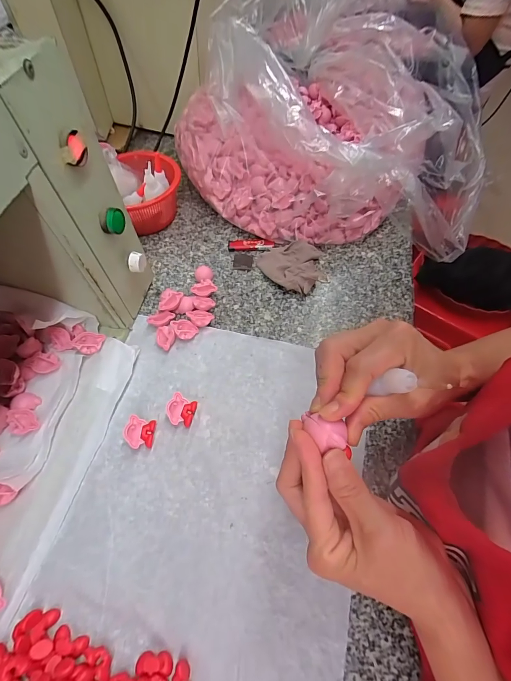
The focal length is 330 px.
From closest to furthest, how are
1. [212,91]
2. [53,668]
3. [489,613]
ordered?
[489,613] < [53,668] < [212,91]

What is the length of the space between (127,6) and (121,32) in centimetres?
4.5

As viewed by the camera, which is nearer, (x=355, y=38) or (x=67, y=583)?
(x=67, y=583)

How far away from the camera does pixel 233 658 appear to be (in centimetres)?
27.6

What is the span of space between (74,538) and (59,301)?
0.27 meters

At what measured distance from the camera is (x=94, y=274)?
1.192 ft

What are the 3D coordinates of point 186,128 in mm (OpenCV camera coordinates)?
(-117, -359, 570)

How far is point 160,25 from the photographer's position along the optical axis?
595 mm

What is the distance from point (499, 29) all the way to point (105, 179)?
1.25 m

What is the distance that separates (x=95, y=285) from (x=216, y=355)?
6.56 inches

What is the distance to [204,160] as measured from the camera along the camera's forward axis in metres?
0.53

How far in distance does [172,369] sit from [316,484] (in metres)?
0.28

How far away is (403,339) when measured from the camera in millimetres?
215

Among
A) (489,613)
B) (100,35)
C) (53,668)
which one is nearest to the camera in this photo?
(489,613)

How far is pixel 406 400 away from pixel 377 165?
409 mm

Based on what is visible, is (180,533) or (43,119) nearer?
(43,119)

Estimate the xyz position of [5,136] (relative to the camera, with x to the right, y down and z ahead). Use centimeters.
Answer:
(-18.1, -14.8, 24.3)

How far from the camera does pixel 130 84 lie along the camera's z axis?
676 mm

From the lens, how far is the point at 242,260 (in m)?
0.53

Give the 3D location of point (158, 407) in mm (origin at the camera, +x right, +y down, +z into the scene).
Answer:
(-121, 84, 405)

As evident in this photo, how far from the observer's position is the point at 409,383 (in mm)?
207

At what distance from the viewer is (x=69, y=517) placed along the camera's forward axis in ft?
1.11

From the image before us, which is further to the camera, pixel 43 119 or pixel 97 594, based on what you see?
pixel 97 594
